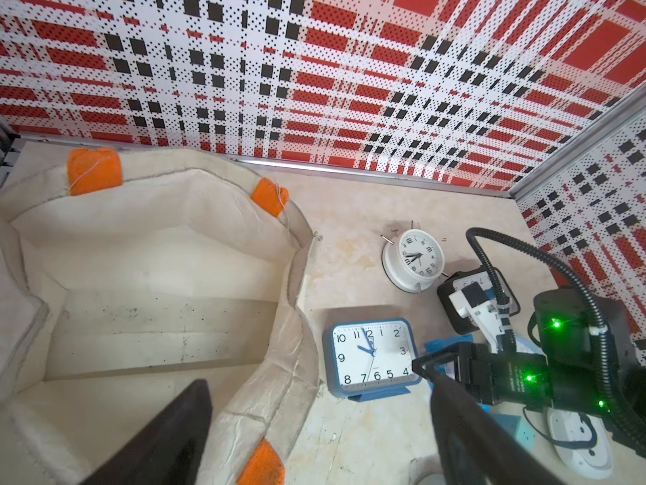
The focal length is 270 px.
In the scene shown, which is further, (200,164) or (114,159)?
(200,164)

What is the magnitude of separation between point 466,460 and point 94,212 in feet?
1.066

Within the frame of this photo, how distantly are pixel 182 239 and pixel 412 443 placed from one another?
1.442 ft

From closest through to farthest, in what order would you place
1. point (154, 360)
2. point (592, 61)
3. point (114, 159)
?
point (114, 159) → point (154, 360) → point (592, 61)

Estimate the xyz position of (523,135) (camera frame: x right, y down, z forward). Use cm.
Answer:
(48.6, -24.5, 66.4)

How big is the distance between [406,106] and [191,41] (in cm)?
40.5

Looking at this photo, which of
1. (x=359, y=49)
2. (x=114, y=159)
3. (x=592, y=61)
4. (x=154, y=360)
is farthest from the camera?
(x=592, y=61)

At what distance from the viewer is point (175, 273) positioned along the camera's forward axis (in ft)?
1.324

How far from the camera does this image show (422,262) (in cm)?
53.2

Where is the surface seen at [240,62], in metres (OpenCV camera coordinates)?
(-0.136, -0.277, 0.442)

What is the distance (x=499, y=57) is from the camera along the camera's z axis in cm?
49.3

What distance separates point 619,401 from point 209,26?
0.623m

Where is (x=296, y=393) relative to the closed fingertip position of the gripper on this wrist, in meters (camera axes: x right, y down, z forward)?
(-0.023, 0.081, 0.157)

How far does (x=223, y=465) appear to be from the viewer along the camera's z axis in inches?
8.98

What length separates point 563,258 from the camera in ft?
2.389

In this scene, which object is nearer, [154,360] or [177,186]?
[177,186]

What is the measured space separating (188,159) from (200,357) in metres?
0.261

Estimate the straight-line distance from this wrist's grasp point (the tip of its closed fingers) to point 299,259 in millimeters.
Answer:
185

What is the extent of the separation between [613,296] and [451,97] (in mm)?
567

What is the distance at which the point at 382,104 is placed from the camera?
1.813 feet

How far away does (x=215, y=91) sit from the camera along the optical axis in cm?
48.1

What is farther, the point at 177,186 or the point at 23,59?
the point at 23,59

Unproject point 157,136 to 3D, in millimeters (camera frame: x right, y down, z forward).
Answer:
(-332, -199, 541)

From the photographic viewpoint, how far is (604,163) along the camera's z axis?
0.648 meters

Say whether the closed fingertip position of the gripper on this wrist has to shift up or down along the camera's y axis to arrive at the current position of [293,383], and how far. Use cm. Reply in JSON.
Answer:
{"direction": "down", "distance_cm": 7.4}

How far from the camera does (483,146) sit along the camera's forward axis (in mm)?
687

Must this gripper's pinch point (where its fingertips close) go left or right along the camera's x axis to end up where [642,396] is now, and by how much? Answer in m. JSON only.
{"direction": "right", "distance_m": 0.300}
